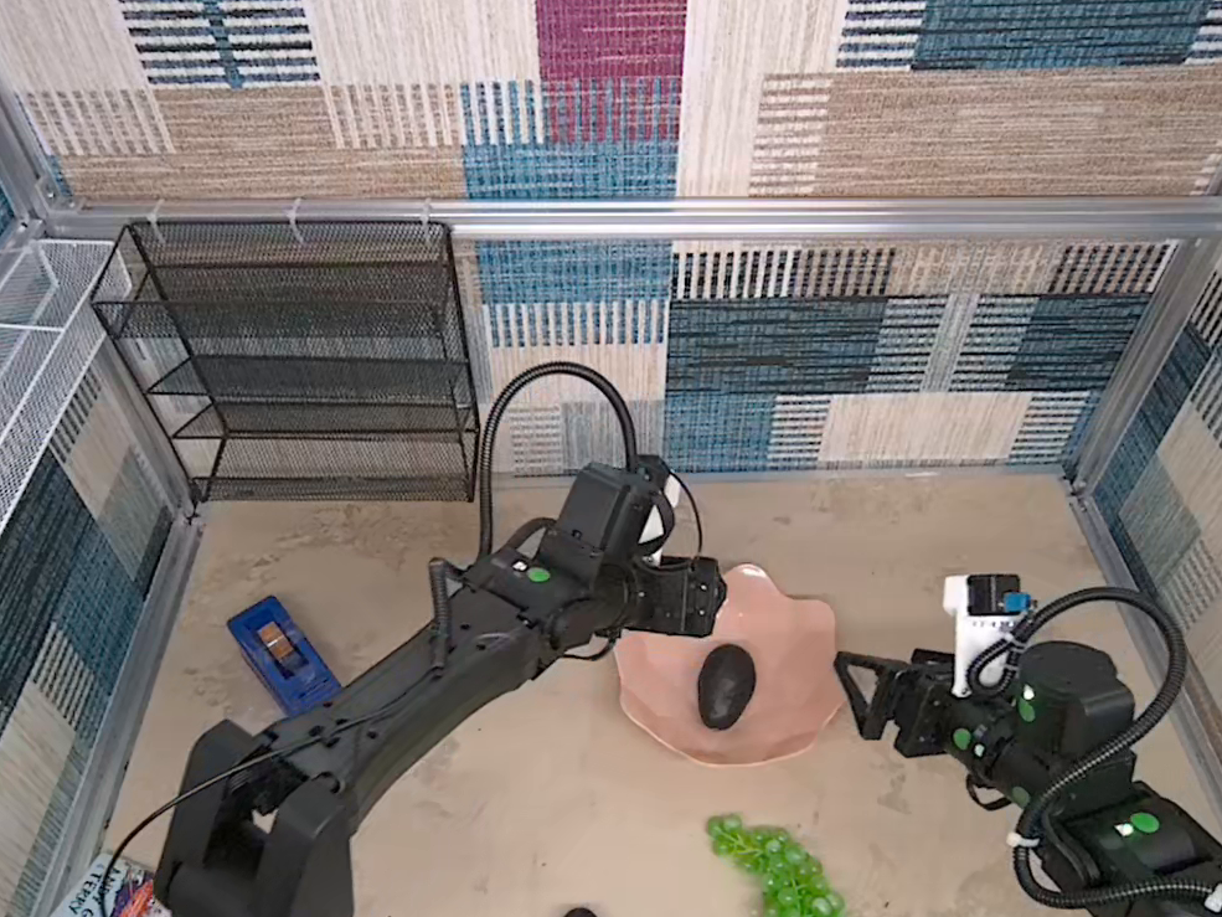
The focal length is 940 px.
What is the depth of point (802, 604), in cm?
104.1
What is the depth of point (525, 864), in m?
0.910
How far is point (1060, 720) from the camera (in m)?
0.598
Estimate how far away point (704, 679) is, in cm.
99.0
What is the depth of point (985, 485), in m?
1.235
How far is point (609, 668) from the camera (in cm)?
99.3
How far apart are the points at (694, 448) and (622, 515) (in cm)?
58.8
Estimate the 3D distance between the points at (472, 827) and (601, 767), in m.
0.143
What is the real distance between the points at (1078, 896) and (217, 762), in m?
0.509
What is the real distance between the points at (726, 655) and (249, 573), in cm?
58.5
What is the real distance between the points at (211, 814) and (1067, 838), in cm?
50.6
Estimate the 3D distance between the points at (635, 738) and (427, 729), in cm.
41.6
